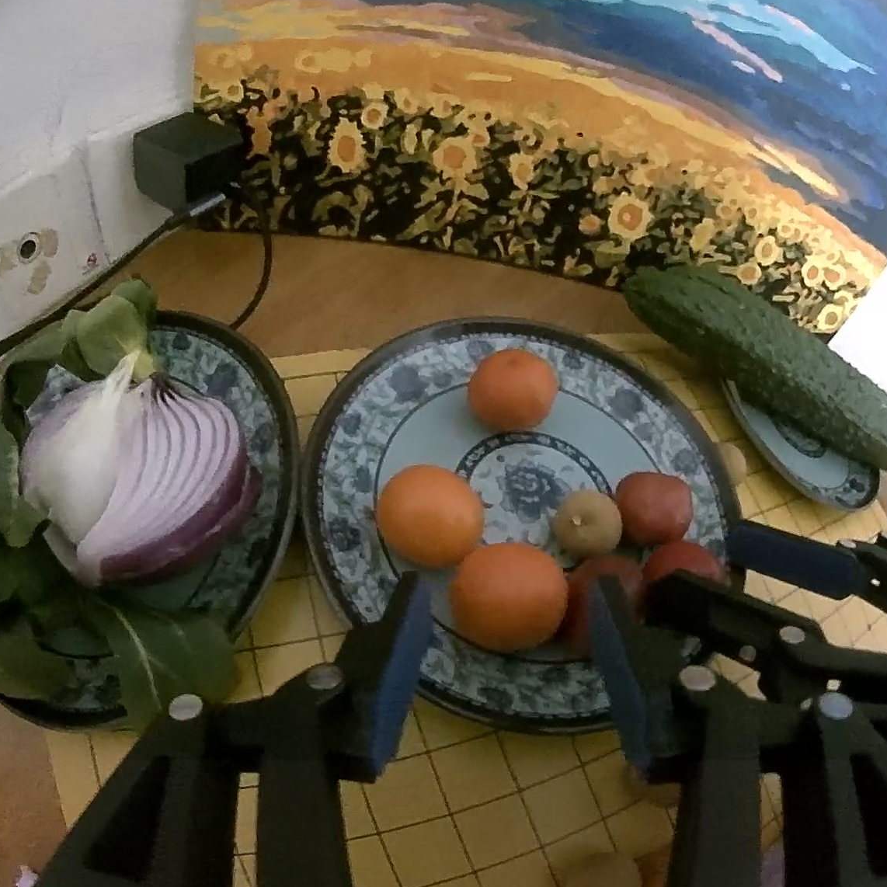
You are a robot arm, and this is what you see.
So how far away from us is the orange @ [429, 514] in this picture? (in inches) Roughly 5.5 inches
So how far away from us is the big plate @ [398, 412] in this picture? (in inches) Roughly 7.4 inches
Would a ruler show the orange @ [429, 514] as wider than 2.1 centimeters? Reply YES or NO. YES
